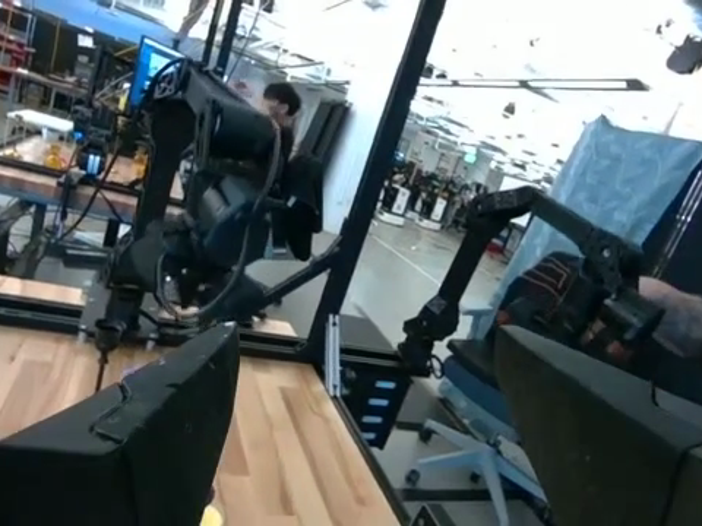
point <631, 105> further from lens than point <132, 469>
Yes
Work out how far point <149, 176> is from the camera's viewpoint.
27 inches
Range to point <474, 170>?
196 inches
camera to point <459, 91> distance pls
193 inches
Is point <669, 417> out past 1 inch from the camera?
Yes
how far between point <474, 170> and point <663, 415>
203 inches
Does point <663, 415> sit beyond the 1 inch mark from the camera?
Yes
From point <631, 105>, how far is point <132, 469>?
187 inches
